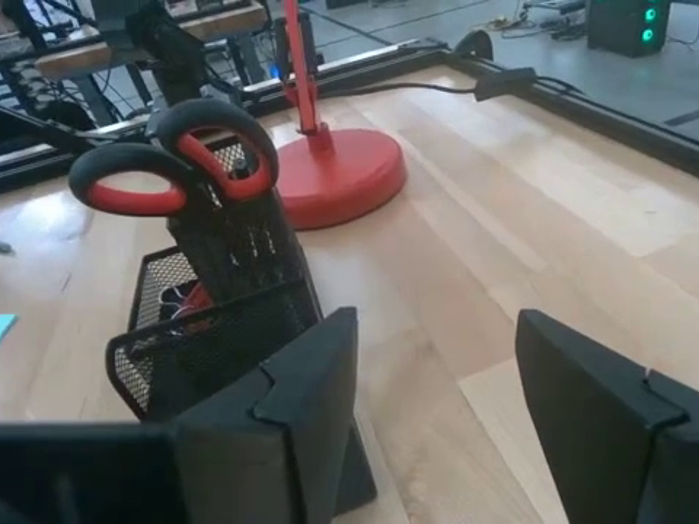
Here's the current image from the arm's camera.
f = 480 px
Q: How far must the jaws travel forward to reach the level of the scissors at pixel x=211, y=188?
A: Around 4.3 inches.
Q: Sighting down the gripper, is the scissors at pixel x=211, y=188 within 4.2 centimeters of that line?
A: Nope.
